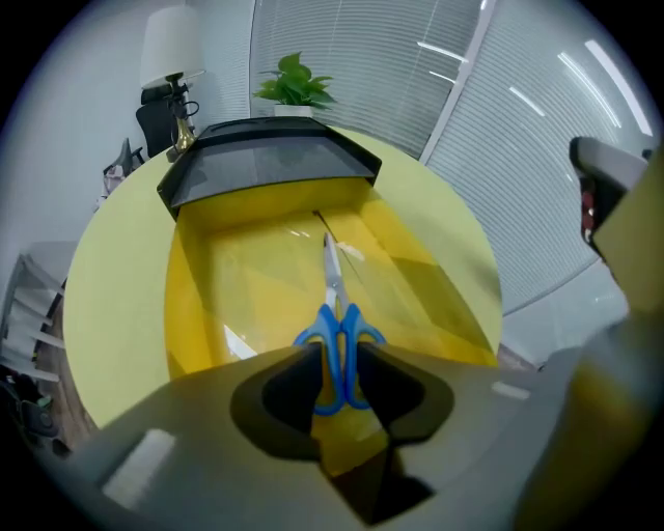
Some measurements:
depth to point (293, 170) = 6 inches
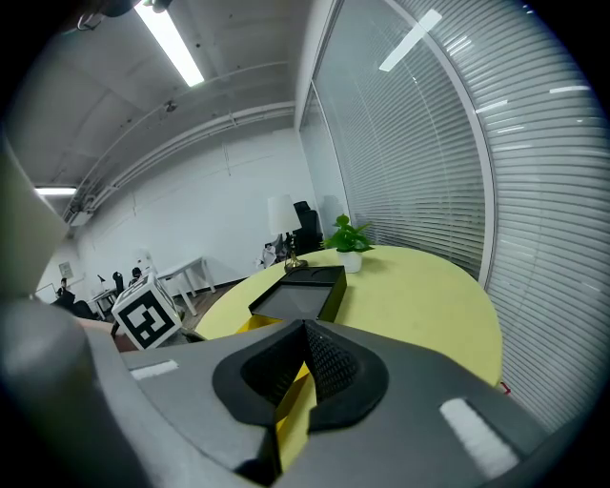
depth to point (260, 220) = 99 inches
